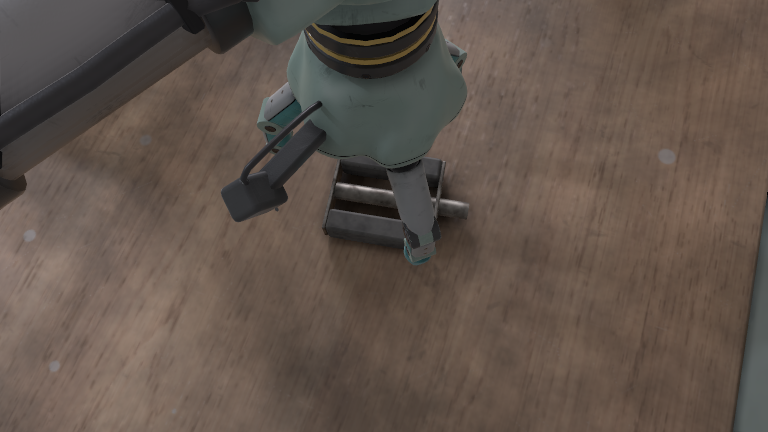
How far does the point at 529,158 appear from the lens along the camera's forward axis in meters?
0.47

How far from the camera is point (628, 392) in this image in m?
0.41

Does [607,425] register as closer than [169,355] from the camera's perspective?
Yes

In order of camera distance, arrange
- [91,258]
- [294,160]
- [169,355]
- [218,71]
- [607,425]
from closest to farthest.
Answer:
1. [294,160]
2. [607,425]
3. [169,355]
4. [91,258]
5. [218,71]

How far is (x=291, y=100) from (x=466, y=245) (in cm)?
19.6

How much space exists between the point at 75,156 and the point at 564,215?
0.41 metres

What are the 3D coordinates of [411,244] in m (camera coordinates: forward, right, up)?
(0.323, 0.016, -0.016)

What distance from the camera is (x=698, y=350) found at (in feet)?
1.37

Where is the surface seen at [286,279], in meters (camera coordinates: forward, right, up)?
(0.447, -0.076, -0.050)

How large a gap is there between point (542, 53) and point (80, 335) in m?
0.45

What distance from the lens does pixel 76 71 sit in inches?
5.39

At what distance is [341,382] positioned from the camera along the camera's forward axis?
16.50 inches

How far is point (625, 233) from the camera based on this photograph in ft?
1.47

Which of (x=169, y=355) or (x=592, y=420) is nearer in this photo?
(x=592, y=420)

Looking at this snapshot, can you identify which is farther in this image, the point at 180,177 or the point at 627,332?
the point at 180,177

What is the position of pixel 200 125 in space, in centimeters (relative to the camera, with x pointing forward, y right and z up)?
(49.6, -15.9, 7.9)

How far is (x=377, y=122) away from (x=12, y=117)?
0.16 meters

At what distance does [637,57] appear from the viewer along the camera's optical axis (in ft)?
1.65

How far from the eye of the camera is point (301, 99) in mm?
289

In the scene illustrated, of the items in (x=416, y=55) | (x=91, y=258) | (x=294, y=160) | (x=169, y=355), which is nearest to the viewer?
(x=416, y=55)

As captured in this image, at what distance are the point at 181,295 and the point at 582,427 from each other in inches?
12.33

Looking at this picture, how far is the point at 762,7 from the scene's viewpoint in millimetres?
513
